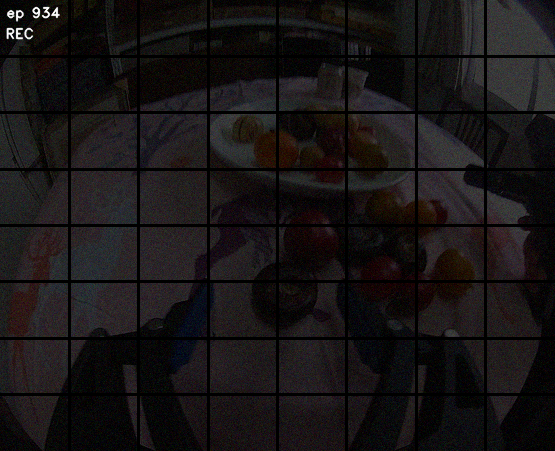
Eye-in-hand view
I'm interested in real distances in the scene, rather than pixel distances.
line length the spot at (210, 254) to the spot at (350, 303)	11.2 centimetres.
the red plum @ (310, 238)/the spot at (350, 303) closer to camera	The spot at (350, 303).
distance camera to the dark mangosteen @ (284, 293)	12.2 centimetres.
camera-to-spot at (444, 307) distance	12.3 centimetres.
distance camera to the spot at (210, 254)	16.2 centimetres.
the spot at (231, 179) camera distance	22.1 centimetres.
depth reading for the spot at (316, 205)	19.7 centimetres.
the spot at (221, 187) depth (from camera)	21.3 centimetres.
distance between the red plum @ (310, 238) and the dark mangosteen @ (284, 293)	3.8 centimetres.
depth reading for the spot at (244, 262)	15.8 centimetres.
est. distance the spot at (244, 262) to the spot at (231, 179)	10.2 centimetres.
